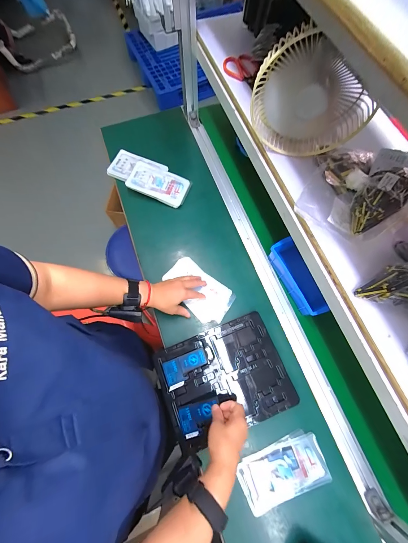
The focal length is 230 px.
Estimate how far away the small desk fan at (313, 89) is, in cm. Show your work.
Opposite edges: (274, 45), (345, 142)
Real size ~ 20.8 cm
Apparent size = sqrt((345 - 274)**2 + (142 - 45)**2) = 120 px
Depth = focal length * real size / apparent size = 230 * 20.8 / 120 = 39.9 cm
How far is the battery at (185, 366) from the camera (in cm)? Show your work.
Opposite edges: (164, 376), (207, 358)
Real size ~ 10.8 cm
Apparent size = sqrt((207 - 164)**2 + (376 - 358)**2) = 47 px
Depth = focal length * real size / apparent size = 230 * 10.8 / 47 = 52.9 cm
